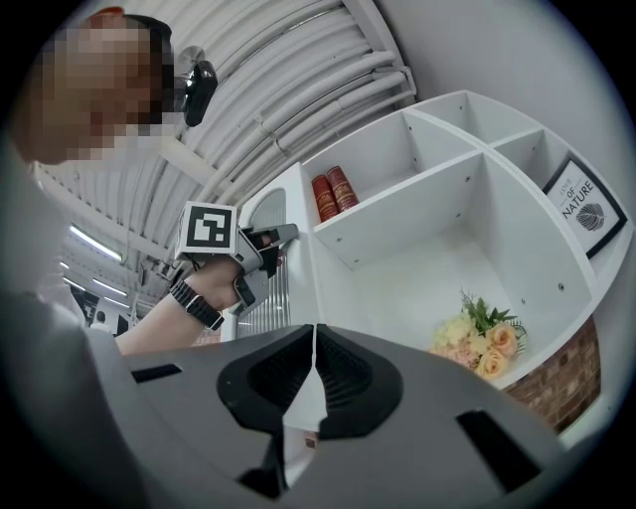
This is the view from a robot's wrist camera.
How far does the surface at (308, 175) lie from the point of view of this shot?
Approximately 19.5 inches

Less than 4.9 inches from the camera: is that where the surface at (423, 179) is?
No

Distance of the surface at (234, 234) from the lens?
Approximately 7.0 inches

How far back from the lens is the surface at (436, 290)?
Approximately 12.6 inches

